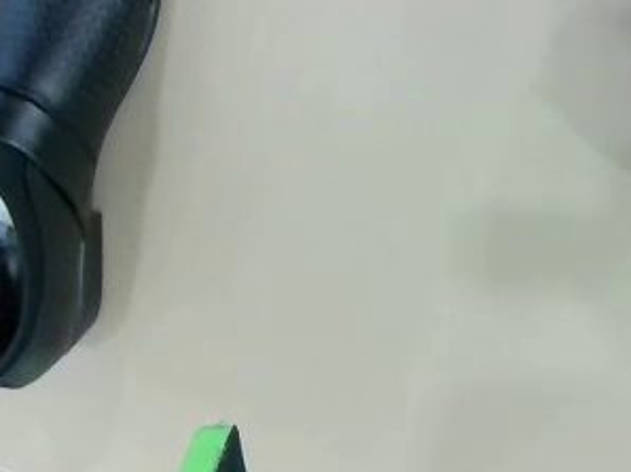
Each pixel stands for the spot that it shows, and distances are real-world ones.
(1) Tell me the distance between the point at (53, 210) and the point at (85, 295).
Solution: 2.8 inches
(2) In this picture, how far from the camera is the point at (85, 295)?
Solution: 15.0 inches
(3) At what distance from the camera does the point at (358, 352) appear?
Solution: 15.2 inches
